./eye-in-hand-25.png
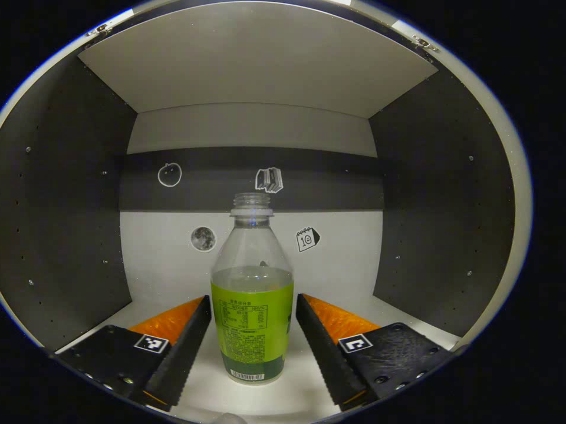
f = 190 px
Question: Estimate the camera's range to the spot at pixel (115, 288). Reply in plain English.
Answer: About 187 millimetres from the camera.

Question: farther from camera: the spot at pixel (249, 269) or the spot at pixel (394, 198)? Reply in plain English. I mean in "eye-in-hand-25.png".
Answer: The more distant is the spot at pixel (394, 198).

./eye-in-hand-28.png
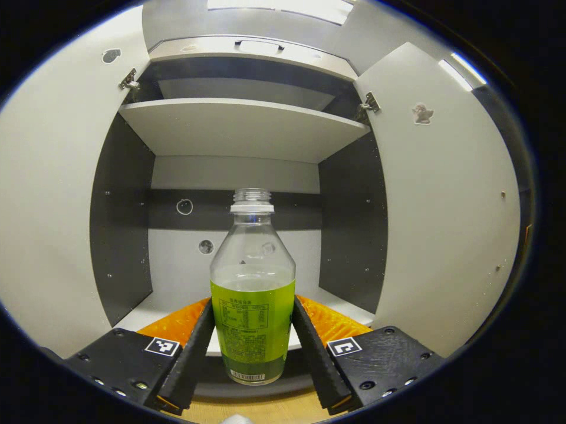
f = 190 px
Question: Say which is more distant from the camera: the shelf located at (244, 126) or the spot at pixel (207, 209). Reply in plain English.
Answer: Probably the spot at pixel (207, 209).

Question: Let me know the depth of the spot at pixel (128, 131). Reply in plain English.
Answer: Its depth is about 232 millimetres.

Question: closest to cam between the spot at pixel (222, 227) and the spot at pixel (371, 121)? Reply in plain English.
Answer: It's the spot at pixel (371, 121).

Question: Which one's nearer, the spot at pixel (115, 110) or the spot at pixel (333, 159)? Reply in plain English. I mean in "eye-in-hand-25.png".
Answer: The spot at pixel (115, 110) is in front.

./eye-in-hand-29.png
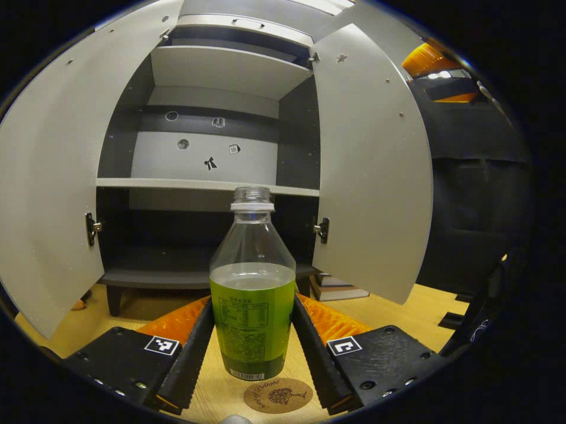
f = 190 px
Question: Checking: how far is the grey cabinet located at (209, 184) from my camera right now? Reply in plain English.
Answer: 288 millimetres or so.

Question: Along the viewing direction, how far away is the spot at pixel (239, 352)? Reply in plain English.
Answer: Somewhere near 93 millimetres.

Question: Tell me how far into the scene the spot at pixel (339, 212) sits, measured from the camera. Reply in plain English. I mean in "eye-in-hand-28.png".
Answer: 450 millimetres.

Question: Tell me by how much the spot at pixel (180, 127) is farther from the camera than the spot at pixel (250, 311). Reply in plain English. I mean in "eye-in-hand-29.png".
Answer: The spot at pixel (180, 127) is farther by 366 millimetres.

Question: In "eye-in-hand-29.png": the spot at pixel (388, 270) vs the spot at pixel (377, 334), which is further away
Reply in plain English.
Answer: The spot at pixel (388, 270) is the farther one.

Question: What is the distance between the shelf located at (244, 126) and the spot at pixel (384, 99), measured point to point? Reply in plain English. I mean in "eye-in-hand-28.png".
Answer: About 289 millimetres, straight-line.

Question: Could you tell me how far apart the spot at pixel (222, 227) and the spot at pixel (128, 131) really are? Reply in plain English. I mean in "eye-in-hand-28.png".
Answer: I'd say 327 millimetres.

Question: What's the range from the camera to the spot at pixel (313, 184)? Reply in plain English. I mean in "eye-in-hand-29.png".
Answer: It's roughly 451 millimetres from the lens.

